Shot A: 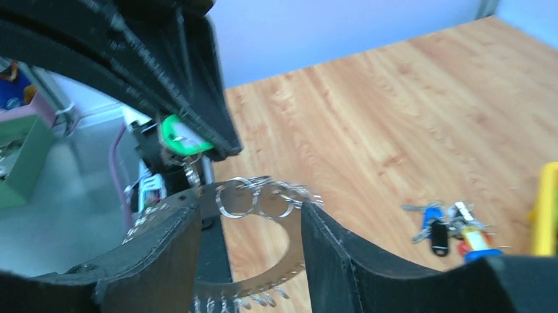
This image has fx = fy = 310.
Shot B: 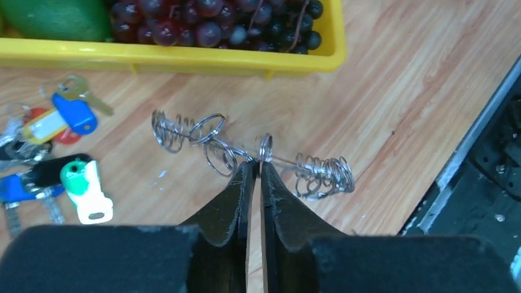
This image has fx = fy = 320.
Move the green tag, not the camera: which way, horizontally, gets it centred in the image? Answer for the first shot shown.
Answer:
right
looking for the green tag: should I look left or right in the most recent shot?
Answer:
left
